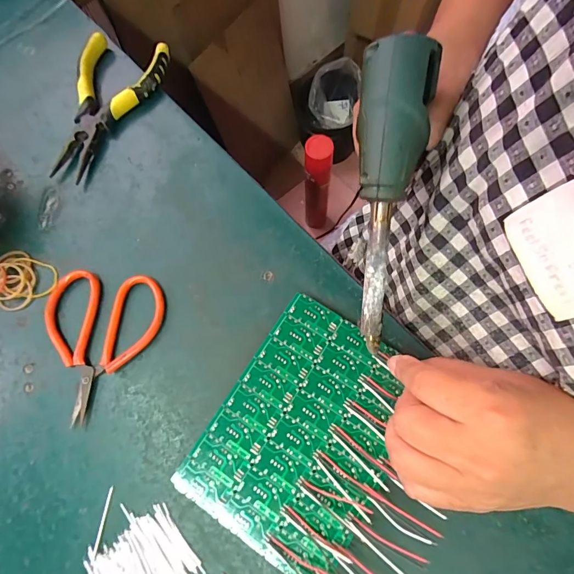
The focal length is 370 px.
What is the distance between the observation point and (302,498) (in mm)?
234

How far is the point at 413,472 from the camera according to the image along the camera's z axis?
0.199 m

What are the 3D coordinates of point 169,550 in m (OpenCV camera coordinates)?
(-0.077, 0.173, 0.241)

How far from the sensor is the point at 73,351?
278 mm

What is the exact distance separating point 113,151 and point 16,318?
0.534ft

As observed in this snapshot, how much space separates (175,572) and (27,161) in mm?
351

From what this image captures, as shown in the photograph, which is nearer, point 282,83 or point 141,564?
point 141,564

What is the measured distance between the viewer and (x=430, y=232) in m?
0.239

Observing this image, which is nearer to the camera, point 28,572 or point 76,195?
point 28,572

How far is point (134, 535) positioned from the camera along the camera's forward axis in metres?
0.243

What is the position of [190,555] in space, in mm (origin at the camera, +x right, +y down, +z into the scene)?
(-63, 175, 240)

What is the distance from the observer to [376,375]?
254 mm

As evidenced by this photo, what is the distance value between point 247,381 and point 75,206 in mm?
214

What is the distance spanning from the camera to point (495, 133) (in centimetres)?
19.3

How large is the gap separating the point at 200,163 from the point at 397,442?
26.7cm

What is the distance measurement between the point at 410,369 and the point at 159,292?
193mm

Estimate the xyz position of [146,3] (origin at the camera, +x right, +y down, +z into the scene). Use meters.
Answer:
(-0.238, -0.481, 0.624)

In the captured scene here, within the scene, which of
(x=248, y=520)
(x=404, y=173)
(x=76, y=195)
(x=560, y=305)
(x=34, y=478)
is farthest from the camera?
(x=76, y=195)

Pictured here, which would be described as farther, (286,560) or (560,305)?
(286,560)

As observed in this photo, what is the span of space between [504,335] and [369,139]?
0.152 metres

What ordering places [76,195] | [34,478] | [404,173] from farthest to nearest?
[76,195], [34,478], [404,173]

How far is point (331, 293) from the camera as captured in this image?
285mm

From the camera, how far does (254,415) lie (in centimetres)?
25.0
